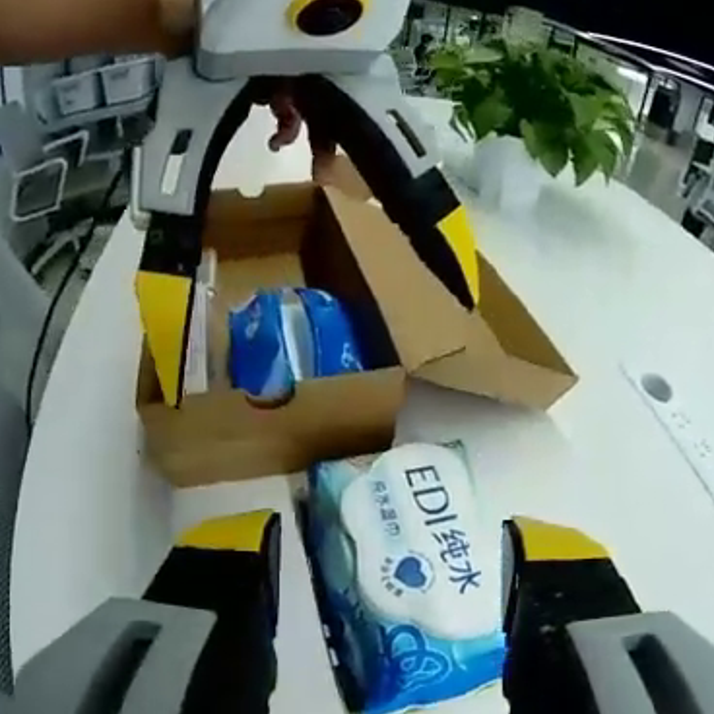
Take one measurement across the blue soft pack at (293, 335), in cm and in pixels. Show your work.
True size ≈ 9.2 cm
Edge pixels: (229, 360), (345, 316)
Apparent size = √((345 − 229)² + (360 − 316)²) = 124 px
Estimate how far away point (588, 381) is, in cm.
36.8
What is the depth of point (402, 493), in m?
0.194
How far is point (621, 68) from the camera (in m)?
4.594
